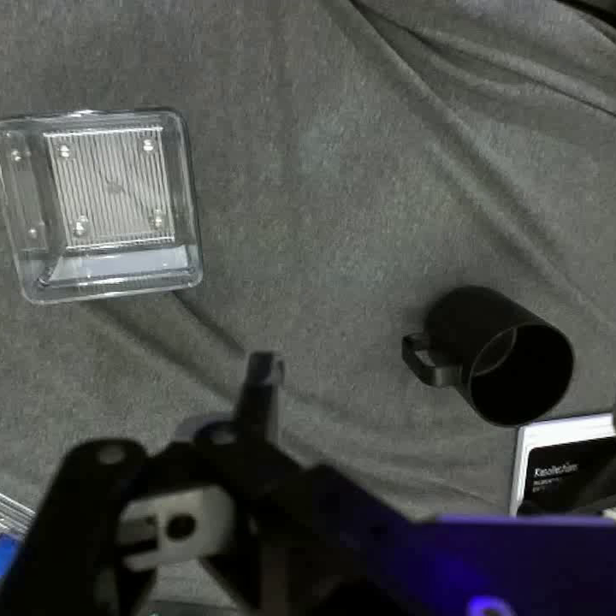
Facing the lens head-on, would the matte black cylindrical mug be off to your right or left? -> left
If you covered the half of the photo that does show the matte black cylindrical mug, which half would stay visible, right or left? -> left
